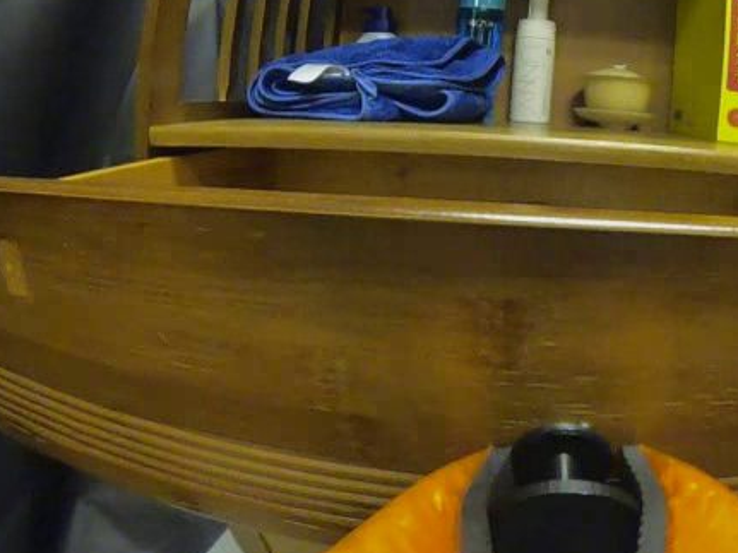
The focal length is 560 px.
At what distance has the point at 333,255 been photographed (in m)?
0.166

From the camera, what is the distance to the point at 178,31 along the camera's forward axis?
0.351 meters

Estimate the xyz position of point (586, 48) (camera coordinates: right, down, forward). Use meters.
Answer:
(0.230, -0.297, 0.549)

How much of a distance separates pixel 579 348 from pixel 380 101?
11.67 inches

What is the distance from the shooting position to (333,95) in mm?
404

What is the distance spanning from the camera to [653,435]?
0.492 feet

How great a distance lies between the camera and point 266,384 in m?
0.187

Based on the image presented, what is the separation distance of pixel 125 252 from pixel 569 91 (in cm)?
54.0

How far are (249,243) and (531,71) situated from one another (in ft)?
1.554

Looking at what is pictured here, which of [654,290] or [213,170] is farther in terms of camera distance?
[213,170]

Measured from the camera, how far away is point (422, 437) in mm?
176

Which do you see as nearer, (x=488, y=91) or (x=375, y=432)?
(x=375, y=432)

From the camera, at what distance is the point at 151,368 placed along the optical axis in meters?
0.200

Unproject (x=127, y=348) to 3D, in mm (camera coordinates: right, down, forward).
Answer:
(-95, 32, 200)

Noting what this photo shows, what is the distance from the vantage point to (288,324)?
0.581ft

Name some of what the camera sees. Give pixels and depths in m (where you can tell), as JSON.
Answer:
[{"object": "small lidded ceramic jar", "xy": [618, 95], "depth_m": 0.490}, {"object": "dark round knob", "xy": [564, 490]}, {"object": "teal-capped bottle", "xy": [480, 5], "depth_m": 0.511}, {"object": "folded blue towel", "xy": [375, 79], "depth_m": 0.382}, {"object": "white pump bottle", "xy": [535, 50], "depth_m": 0.523}]

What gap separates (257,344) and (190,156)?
0.699ft

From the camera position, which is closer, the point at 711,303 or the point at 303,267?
the point at 711,303
